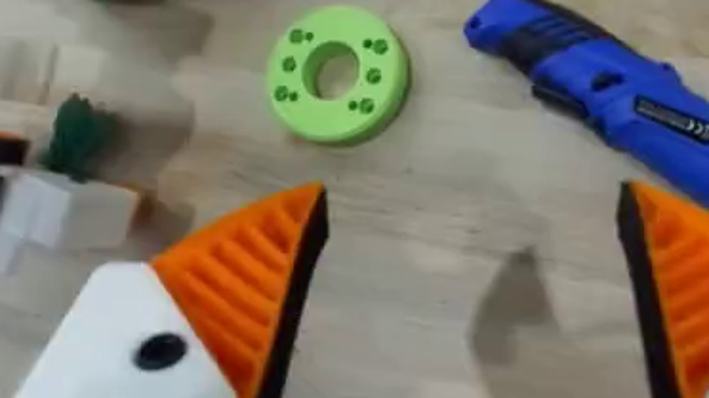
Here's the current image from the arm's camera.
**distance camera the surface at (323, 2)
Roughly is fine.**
0.47 metres

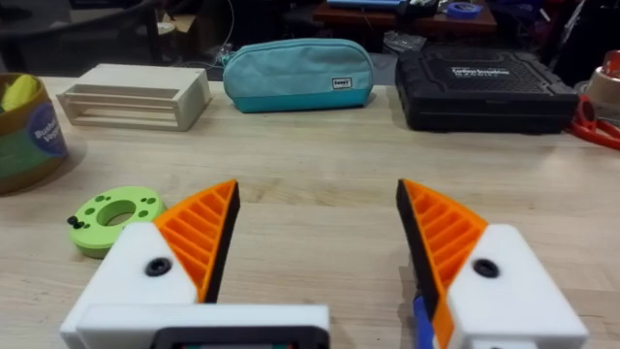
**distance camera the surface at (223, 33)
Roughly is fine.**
3.17 metres

